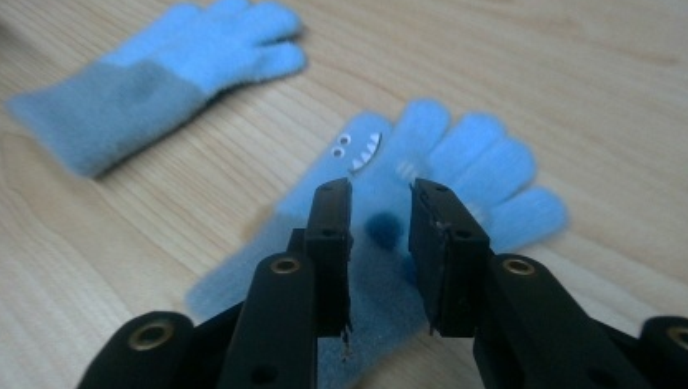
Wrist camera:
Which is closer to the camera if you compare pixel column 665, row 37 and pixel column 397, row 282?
Pixel column 397, row 282
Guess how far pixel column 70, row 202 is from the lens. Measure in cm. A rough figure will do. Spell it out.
Fifteen centimetres
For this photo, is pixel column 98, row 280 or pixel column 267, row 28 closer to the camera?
Pixel column 98, row 280
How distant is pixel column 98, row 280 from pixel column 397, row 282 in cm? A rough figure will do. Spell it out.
Eleven centimetres
